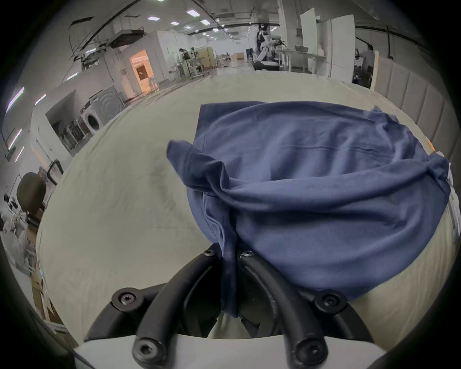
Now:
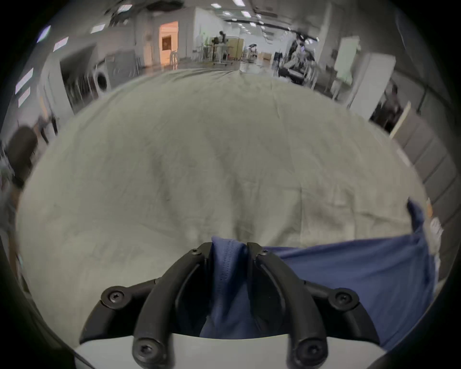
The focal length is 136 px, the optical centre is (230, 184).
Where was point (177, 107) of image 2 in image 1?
[162, 115]
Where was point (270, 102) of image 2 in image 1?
[234, 90]
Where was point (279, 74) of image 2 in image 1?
[255, 69]
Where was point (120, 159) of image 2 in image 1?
[127, 155]
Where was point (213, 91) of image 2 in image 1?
[188, 97]
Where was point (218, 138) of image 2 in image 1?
[192, 122]
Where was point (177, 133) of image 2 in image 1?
[164, 128]
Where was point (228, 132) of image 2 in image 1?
[199, 117]
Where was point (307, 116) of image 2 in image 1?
[268, 89]
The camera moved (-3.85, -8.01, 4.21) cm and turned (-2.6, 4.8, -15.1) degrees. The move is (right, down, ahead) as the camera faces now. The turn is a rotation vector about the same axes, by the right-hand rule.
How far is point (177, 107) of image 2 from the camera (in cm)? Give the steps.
In image 1: (162, 115)
Lens distortion: too large to triangulate
Estimated depth: about 22.7 cm
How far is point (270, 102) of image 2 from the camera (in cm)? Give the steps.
In image 1: (234, 90)
Lens distortion: too large to triangulate
Estimated depth: about 28.0 cm
